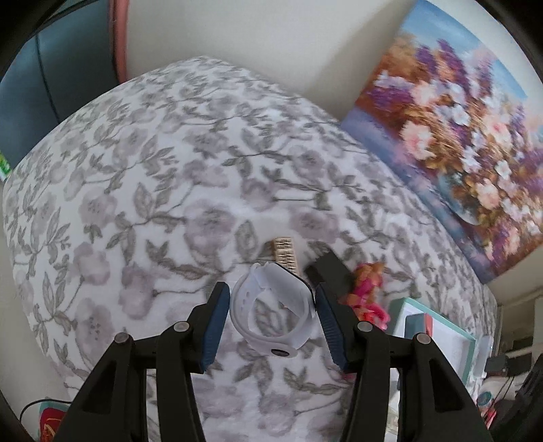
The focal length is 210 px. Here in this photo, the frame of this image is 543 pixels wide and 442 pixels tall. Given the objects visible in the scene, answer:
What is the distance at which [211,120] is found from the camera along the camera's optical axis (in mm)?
324

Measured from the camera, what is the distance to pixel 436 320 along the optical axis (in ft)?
0.796

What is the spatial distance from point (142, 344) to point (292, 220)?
0.765 feet

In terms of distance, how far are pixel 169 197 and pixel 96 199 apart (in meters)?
0.120

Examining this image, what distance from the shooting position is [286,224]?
0.885 feet

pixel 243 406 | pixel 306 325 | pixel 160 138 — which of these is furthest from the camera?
pixel 160 138

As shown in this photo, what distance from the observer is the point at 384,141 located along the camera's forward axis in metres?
0.366

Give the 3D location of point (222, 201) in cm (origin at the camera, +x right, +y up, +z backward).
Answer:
(-6.2, 4.2, -26.2)

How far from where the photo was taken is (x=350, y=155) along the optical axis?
370mm

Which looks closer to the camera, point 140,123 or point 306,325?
point 306,325

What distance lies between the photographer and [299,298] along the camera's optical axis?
115mm

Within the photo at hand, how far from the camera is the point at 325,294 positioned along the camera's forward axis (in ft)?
0.331

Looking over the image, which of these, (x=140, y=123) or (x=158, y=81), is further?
(x=158, y=81)

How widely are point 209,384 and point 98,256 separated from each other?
198mm

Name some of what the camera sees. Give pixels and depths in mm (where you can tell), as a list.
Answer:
- white watch band (271, 307)
- floral cloth (143, 204): 233 mm

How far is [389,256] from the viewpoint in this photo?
11.41 inches

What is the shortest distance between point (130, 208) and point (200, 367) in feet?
0.796

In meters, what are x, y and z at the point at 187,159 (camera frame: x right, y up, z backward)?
(-0.123, 0.109, -0.277)
